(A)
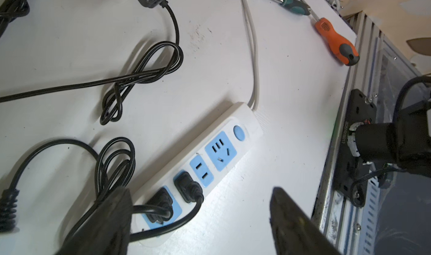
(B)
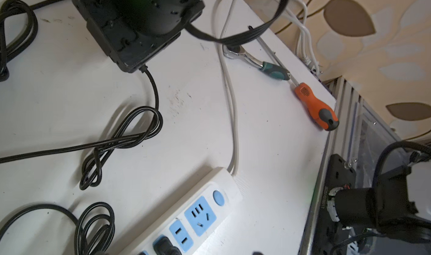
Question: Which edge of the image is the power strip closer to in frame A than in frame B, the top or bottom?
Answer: top

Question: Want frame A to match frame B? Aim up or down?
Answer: up

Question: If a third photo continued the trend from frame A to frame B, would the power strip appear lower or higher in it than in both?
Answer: lower

